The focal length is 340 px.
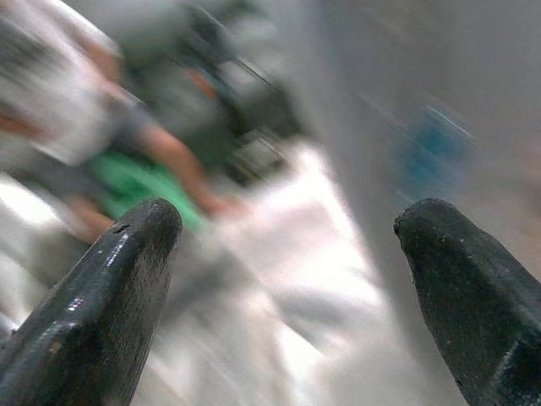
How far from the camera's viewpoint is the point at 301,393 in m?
0.815

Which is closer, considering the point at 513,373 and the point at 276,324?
the point at 513,373

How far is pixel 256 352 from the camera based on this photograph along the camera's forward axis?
3.003ft

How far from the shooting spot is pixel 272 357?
2.921 ft

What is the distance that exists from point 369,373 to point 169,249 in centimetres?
84.7

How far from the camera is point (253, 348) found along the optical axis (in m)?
0.927

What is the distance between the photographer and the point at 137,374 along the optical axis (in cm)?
7.6

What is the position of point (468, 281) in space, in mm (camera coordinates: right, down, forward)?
(41, 17, 69)

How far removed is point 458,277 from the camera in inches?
2.86

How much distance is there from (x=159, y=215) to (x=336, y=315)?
887 mm

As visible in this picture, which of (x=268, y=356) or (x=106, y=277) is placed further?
(x=268, y=356)

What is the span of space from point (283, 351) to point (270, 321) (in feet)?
0.317

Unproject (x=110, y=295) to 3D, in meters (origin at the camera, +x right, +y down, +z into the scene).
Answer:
(-0.029, 0.018, 0.062)

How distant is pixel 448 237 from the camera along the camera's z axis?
7.6 cm

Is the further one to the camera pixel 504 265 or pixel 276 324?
pixel 276 324

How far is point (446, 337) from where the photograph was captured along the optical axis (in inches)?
3.10

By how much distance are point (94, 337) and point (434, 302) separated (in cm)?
7.4

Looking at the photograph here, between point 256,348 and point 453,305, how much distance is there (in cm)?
93.5

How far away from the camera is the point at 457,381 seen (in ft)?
0.246

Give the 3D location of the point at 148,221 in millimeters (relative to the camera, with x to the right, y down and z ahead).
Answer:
(-30, 5, 84)
